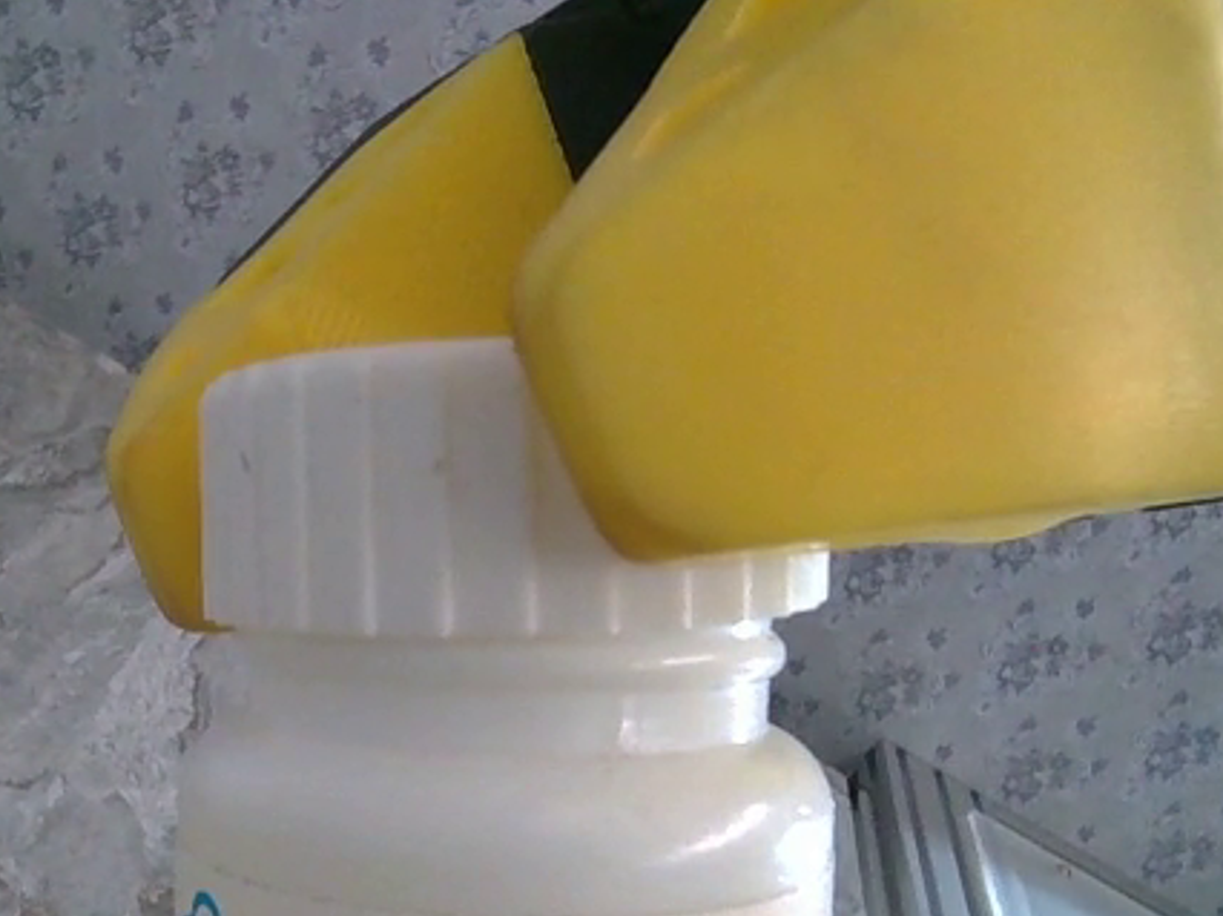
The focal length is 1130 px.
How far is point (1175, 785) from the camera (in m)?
0.72
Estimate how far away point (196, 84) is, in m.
0.63
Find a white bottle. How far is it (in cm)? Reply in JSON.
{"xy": [503, 842], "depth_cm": 5.9}
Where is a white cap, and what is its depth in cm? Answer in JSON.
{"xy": [389, 495], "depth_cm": 6.0}
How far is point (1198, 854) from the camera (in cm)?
73.9
